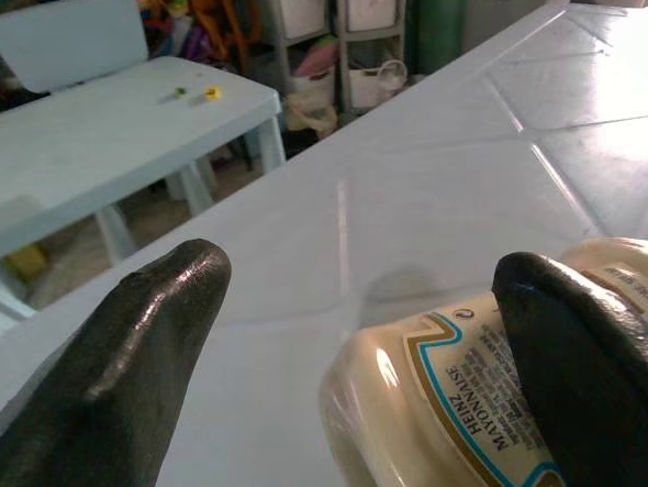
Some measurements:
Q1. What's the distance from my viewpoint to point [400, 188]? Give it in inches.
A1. Approximately 9.8 inches.

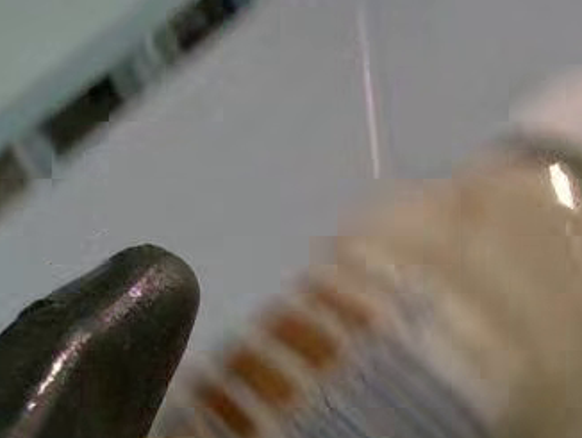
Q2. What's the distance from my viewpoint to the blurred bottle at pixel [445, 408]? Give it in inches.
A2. Approximately 3.4 inches.

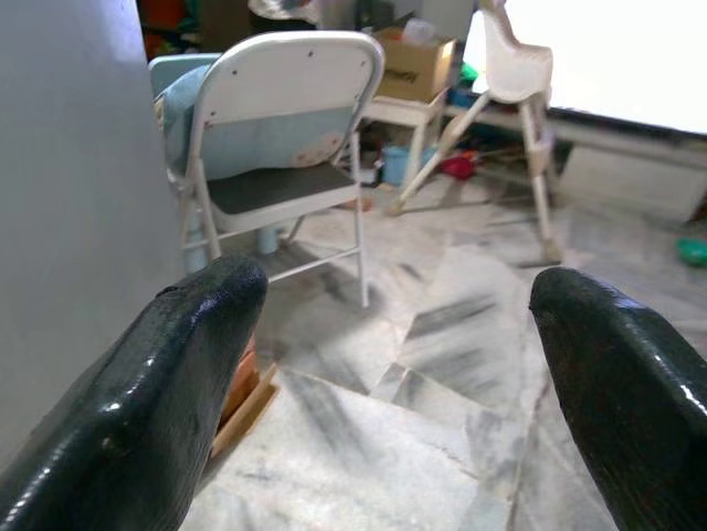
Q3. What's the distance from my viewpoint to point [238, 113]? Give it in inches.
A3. Approximately 34.6 inches.

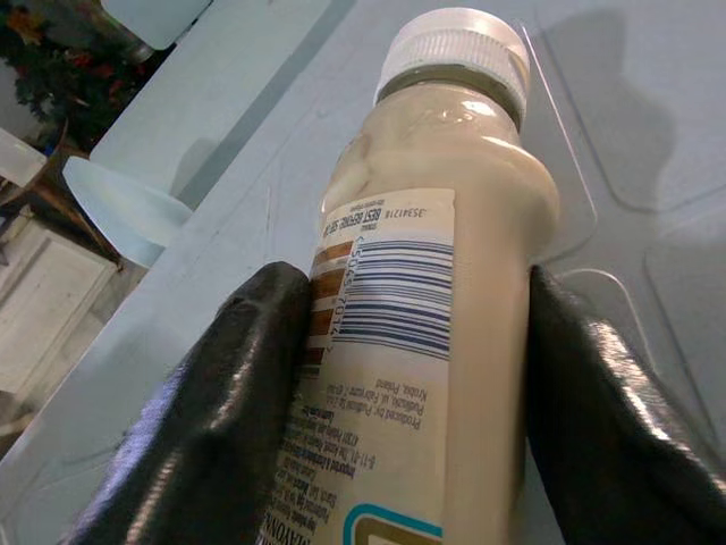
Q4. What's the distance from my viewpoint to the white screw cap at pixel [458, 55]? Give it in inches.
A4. Approximately 4.1 inches.

